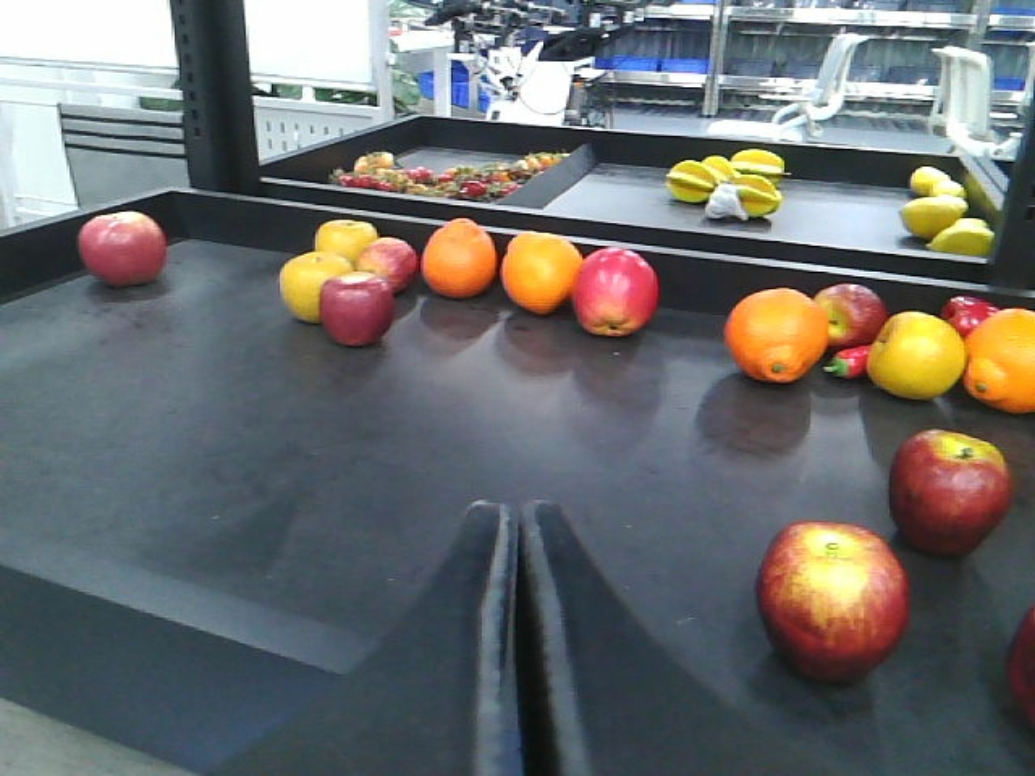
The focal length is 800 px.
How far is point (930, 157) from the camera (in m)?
1.555
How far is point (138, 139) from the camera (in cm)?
209.6
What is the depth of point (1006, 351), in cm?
71.6
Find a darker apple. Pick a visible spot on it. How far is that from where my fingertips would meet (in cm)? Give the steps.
Where the fingertips would meet: at (513, 564), depth ≈ 12.0 cm
Darker apple: at (123, 246), depth ≈ 95.4 cm
Forward = object depth - fingertip depth = 95.4 - 12.0 = 83.4 cm
Right of the fingertips ≈ -45.9 cm
Down from the fingertips ≈ -17.1 cm
Distance = √(forward² + right² + down²) = √(83.4² + (-45.9)² + (-17.1)²) = 96.7 cm
